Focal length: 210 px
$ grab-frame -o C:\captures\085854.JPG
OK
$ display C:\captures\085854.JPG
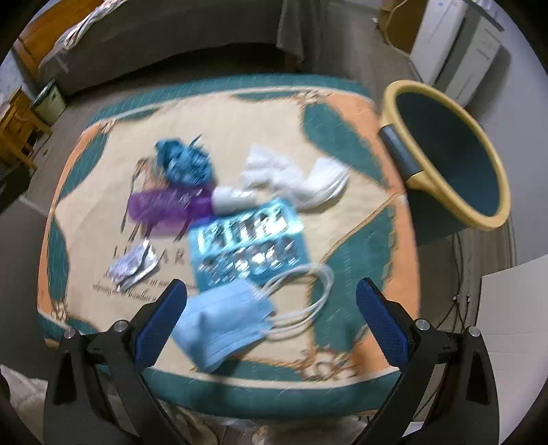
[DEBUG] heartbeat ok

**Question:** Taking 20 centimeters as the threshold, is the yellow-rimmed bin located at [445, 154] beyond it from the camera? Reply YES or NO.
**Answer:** YES.

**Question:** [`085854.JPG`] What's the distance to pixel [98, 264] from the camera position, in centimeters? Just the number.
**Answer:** 17.6

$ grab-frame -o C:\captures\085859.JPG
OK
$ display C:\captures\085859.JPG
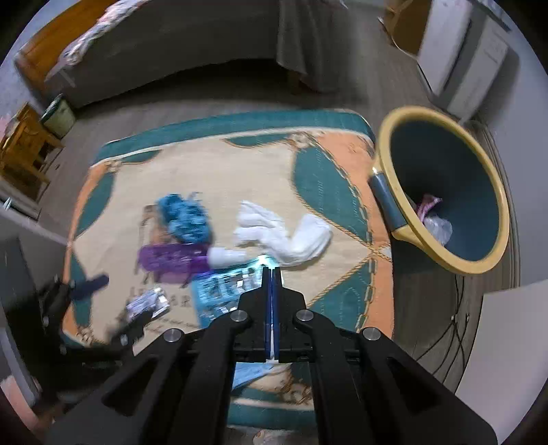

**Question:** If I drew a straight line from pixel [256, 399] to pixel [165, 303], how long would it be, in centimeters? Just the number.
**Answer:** 14.6

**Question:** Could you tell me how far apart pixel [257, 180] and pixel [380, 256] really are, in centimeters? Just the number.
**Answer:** 16.5

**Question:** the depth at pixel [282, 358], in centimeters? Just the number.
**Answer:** 6.3

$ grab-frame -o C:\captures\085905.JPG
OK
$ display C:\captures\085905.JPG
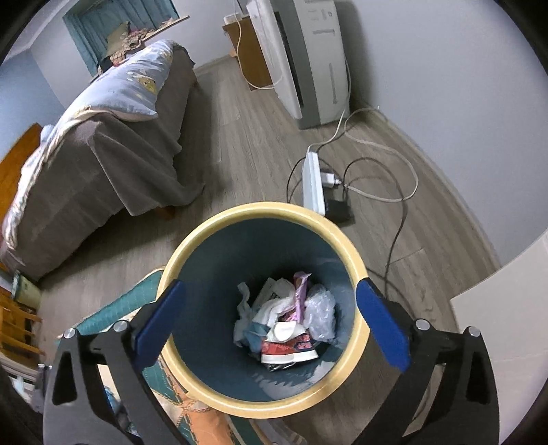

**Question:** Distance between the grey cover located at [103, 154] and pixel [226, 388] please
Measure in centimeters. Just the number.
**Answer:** 59.2

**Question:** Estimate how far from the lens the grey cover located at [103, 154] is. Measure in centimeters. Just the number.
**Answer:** 40.8

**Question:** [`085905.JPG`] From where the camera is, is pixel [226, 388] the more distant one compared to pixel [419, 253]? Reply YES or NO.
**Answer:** NO.

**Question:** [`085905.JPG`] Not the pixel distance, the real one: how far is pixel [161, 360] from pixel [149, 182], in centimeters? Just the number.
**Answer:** 51.6

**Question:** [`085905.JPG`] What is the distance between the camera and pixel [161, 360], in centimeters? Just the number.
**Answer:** 21.4

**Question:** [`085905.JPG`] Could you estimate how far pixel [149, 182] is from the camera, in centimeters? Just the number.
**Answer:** 55.9

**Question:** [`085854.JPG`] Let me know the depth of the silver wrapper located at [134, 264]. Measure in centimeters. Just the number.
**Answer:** 16.9

